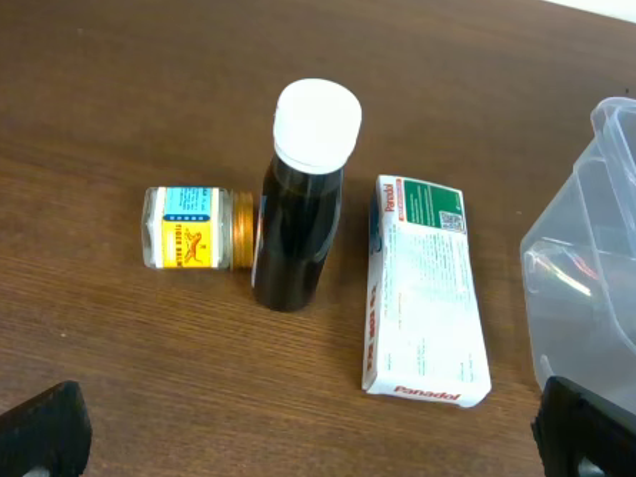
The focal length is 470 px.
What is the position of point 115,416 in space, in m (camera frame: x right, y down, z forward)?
(-0.085, 0.074, 0.191)

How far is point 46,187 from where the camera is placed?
0.26m

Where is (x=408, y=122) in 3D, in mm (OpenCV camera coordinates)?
(68, -88, 350)

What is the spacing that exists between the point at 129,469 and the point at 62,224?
0.13 meters

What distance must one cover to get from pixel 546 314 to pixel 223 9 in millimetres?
353

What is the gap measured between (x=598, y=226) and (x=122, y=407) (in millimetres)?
227

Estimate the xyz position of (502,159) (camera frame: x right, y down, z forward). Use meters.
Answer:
(0.137, -0.059, 0.344)

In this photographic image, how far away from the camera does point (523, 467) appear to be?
0.684ft

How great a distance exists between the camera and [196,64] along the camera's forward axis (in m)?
0.35

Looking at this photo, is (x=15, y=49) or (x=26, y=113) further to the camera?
(x=15, y=49)

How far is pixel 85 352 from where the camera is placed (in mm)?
205

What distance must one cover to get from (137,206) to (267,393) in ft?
0.42

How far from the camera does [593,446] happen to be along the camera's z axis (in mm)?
77

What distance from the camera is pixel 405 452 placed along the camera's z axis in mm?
204

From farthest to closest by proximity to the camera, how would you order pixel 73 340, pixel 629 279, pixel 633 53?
1. pixel 633 53
2. pixel 73 340
3. pixel 629 279

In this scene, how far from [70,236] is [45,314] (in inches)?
1.79

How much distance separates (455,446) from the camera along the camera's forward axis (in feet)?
0.69

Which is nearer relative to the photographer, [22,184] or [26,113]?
[22,184]

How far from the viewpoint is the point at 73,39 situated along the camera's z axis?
0.34 m

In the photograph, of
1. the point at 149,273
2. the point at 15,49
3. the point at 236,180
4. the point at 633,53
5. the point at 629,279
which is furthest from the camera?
the point at 633,53

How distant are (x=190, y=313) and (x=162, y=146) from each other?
0.12m

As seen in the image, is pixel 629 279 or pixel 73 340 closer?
pixel 629 279

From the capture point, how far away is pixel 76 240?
239 millimetres
